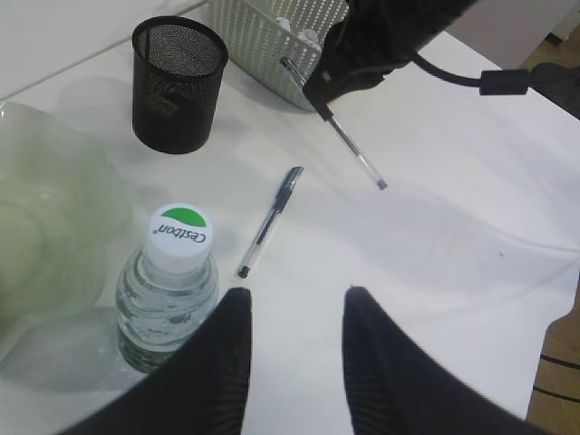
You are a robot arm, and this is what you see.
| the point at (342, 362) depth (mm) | 393 |
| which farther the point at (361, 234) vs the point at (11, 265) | point at (361, 234) |
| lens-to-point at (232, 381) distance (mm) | 90 |
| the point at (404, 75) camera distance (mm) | 672 |
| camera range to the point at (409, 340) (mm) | 89 |
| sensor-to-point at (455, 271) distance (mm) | 492 |
